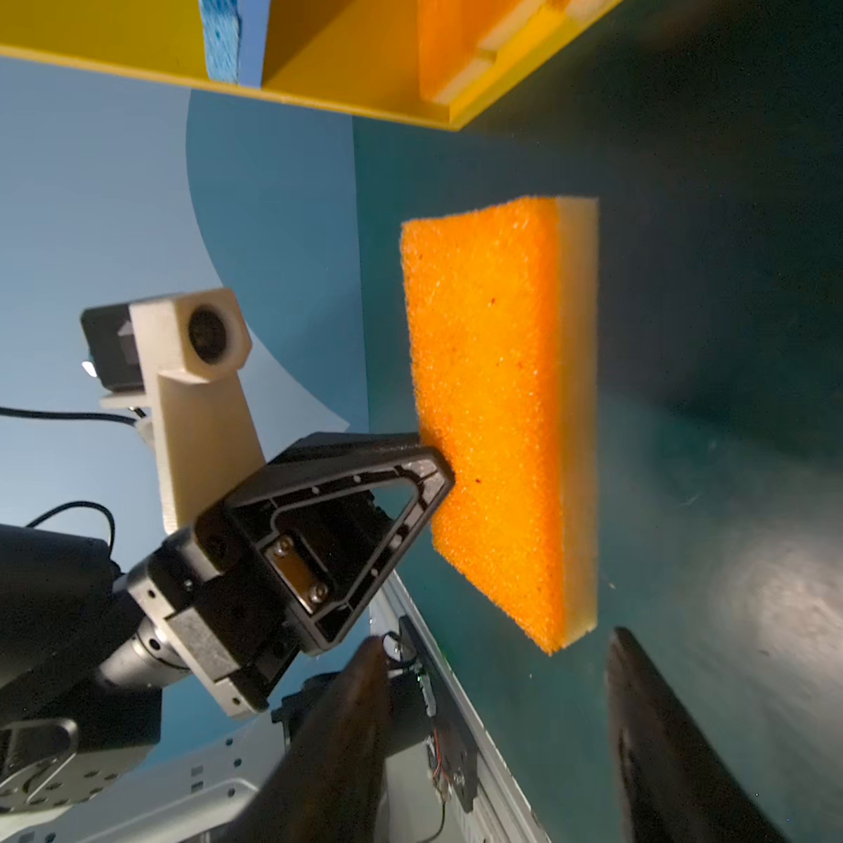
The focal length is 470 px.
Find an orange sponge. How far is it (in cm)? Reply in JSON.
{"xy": [499, 268], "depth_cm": 11.7}
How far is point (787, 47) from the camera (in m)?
0.143
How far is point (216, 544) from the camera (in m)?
0.161
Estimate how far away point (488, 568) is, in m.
0.150
